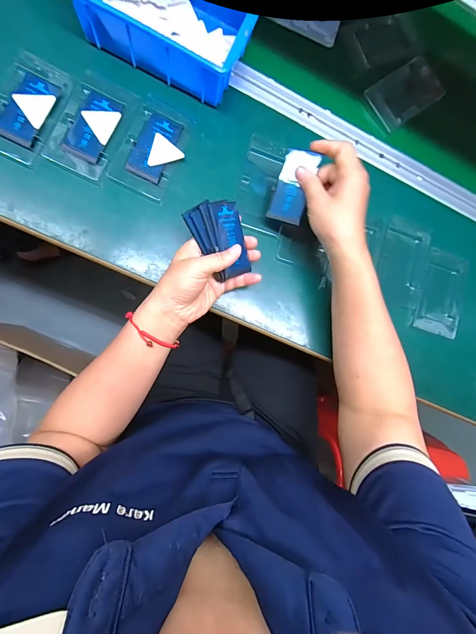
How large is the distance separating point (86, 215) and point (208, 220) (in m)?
0.161

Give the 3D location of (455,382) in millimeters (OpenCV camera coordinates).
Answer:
(337, 101, 450)

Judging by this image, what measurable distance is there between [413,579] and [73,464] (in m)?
0.292

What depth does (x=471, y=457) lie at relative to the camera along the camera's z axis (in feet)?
2.332

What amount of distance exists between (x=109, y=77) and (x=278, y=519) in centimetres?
52.4

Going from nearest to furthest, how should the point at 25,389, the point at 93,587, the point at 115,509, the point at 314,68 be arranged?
the point at 93,587 < the point at 115,509 < the point at 314,68 < the point at 25,389

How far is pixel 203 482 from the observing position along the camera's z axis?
0.855ft

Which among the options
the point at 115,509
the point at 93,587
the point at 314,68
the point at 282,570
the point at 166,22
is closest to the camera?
the point at 93,587

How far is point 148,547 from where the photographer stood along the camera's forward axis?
0.172 m

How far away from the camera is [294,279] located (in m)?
0.409

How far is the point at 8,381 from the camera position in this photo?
1.938 feet

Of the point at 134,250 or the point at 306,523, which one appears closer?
the point at 306,523

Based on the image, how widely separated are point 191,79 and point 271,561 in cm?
48.9

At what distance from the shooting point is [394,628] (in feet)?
0.552

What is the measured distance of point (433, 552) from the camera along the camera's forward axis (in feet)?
0.688

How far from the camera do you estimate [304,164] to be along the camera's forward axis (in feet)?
1.157

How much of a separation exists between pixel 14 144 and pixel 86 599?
1.451 ft

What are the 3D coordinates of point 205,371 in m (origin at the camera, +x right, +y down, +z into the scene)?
(-0.064, 0.106, 0.567)

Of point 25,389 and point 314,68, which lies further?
point 25,389

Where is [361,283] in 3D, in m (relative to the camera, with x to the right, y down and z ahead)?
(0.137, -0.037, 0.324)

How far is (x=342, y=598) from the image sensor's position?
0.164 m

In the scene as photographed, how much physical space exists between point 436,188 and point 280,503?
50.7cm

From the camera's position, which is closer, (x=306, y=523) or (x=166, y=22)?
(x=306, y=523)
